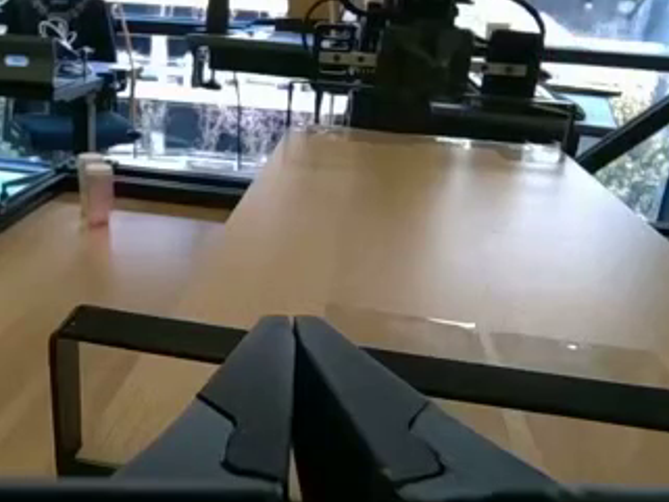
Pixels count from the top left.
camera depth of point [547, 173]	17.3in
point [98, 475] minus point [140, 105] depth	-94.8in
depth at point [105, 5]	82.7in
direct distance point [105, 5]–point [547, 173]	79.8in
